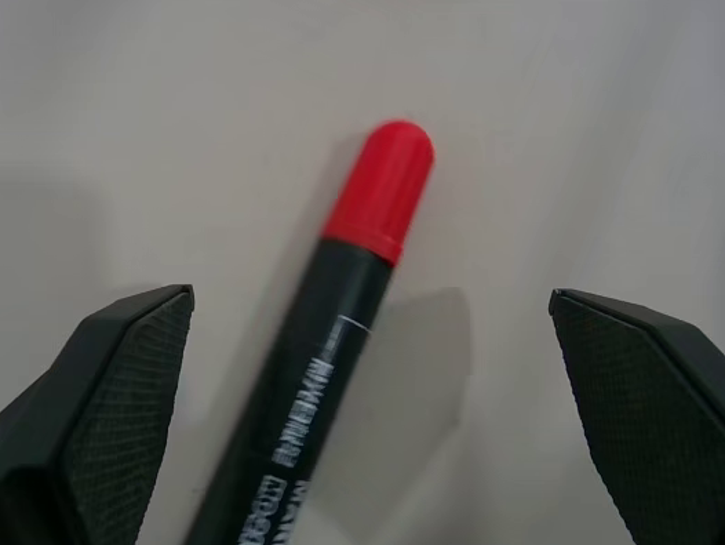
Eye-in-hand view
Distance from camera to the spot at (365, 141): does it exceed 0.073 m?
yes
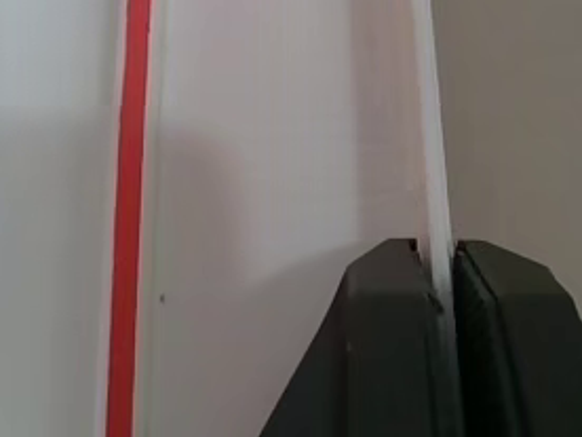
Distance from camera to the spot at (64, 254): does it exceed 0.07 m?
yes
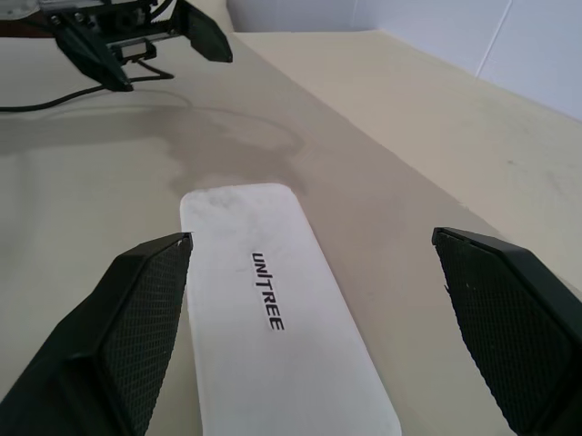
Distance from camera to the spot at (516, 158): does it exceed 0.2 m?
yes
